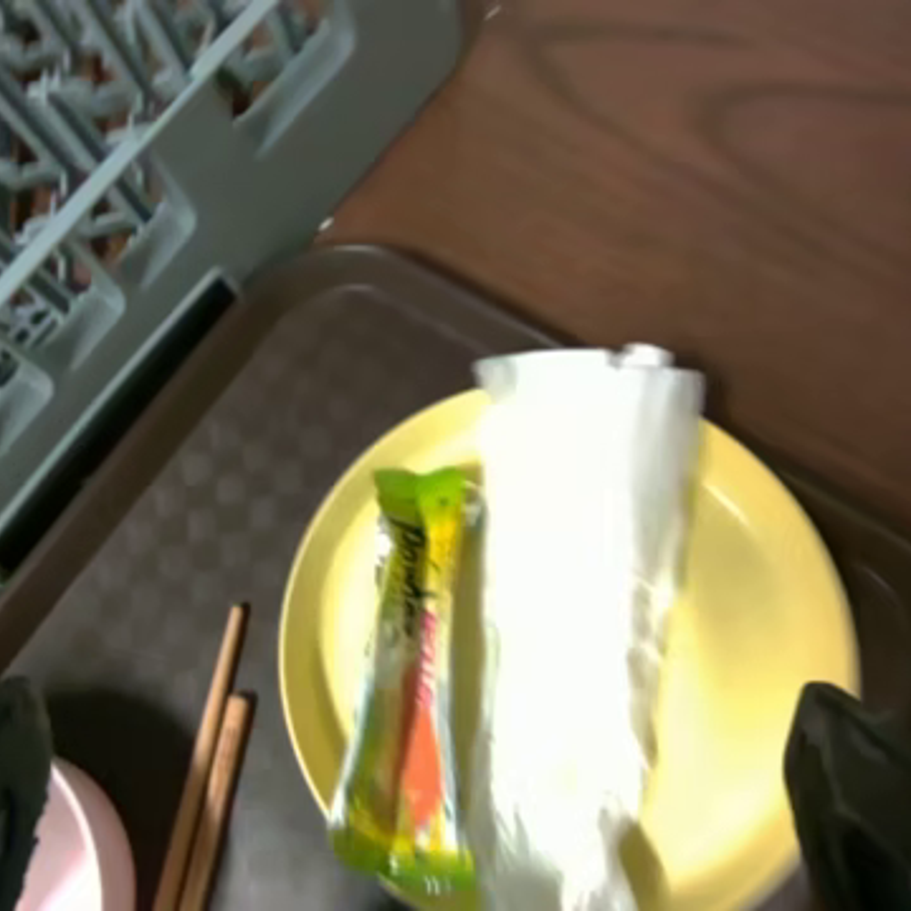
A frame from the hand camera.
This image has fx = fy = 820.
In terms of the image's left and right, which way does the plate seen at (x=760, y=623) go to reach the snack wrapper seen at (x=396, y=805)?
left
If the plate seen at (x=760, y=623) is your reference, is the snack wrapper seen at (x=396, y=805) up or down in this image?
down
Say the robot moves its gripper 20 centimetres forward in the direction it's pointing. Would the fingertips end up past where they'd be level with the plate seen at (x=760, y=623)? Yes or no?
yes
